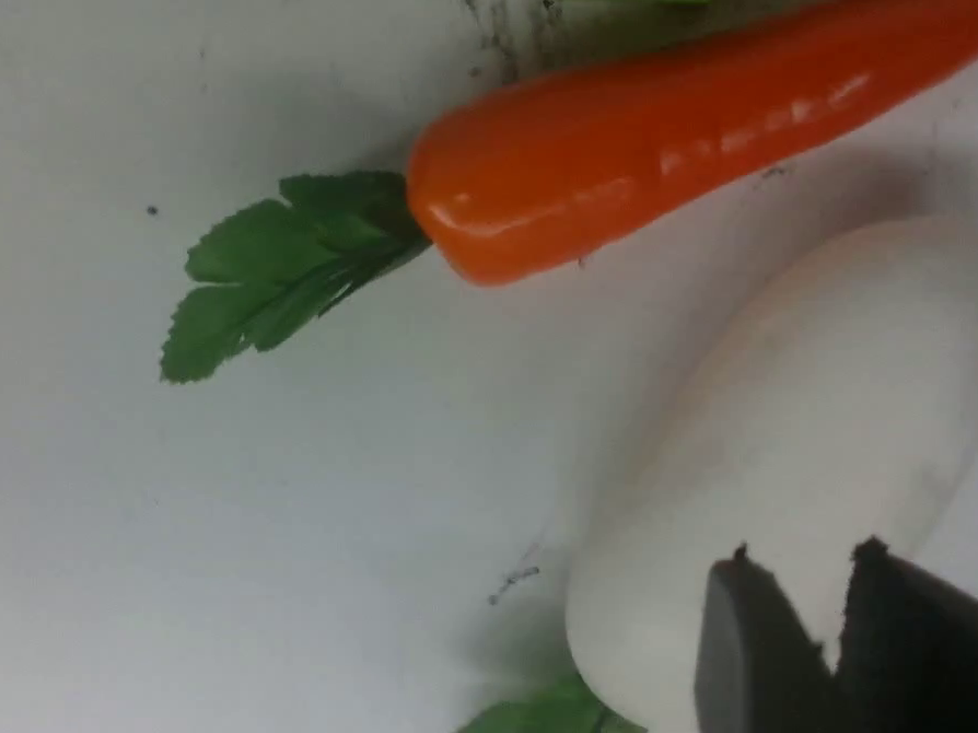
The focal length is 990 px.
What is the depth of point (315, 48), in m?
0.250
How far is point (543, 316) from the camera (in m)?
0.248
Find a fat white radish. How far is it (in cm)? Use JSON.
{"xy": [831, 412], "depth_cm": 19.2}
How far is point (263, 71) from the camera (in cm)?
25.4
